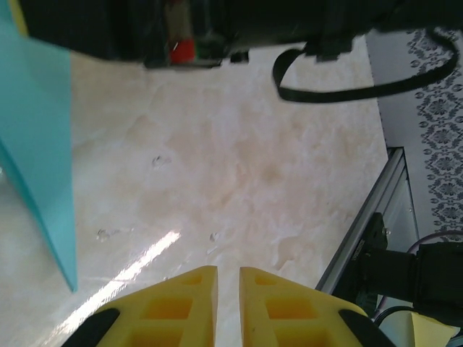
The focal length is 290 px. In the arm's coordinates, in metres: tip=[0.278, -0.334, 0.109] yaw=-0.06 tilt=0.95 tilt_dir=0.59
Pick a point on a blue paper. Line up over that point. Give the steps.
Blue paper: at (36, 155)
Spot straight below the gripper: (104, 244)
Gap right in the image ≈ -0.034 m
Gap up in the image ≈ 0.046 m
Image right, in the arm's axes = (cos(yaw), sin(yaw)) = (cos(-0.06), sin(-0.06)) = (0.998, -0.060)
Image up, in the arm's axes = (-sin(yaw), cos(yaw)) = (0.060, 0.998)
Move = gap right × image right + gap up × image up = -0.034 × (0.998, -0.060) + 0.046 × (0.060, 0.998) = (-0.031, 0.048) m
Goal = tip + move = (0.278, -0.334) + (-0.031, 0.048) = (0.247, -0.286) m
Distance to move = √((-0.031)² + 0.048²) = 0.057 m
Lined up already (within 0.02 m)? 0.057 ≥ 0.02, so no
